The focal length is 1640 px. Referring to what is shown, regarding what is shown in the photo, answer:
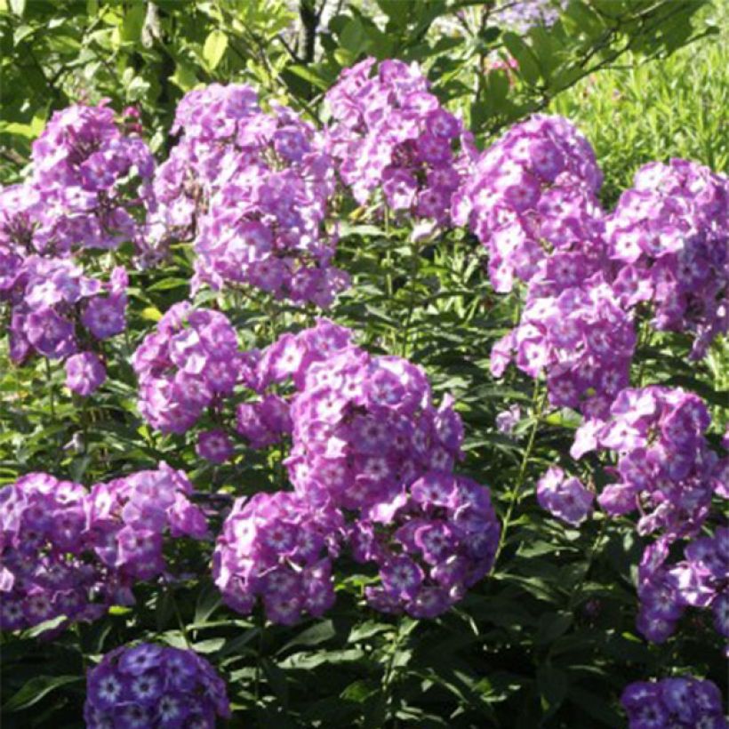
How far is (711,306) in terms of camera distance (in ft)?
9.48

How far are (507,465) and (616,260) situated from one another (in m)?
0.64

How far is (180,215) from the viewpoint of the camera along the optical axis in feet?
11.0

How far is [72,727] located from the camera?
2799mm

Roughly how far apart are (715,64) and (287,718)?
244 inches

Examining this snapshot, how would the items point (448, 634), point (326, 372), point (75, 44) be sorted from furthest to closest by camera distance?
point (75, 44) → point (448, 634) → point (326, 372)

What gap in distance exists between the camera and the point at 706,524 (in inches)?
121

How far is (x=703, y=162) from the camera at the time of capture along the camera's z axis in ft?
23.4

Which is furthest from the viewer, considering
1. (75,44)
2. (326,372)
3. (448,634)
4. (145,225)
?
(75,44)

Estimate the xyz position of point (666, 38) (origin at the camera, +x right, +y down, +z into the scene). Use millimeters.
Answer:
(813, -878, 4430)

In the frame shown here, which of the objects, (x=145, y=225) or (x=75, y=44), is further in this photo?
(x=75, y=44)

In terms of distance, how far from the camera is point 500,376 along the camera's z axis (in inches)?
127

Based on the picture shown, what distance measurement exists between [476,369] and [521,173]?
0.48 meters

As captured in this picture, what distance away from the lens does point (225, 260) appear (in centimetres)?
299

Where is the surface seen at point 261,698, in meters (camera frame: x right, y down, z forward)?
(-0.18, 0.58, 2.85)

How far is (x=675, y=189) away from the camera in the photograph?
295 centimetres

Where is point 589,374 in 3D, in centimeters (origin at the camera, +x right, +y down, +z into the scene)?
(37, 2, 269)

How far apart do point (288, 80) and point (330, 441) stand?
243 cm

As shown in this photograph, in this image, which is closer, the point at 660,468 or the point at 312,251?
the point at 660,468

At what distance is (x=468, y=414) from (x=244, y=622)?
2.39 feet

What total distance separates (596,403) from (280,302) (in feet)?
2.63

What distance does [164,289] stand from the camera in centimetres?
412

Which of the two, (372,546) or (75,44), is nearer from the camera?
(372,546)
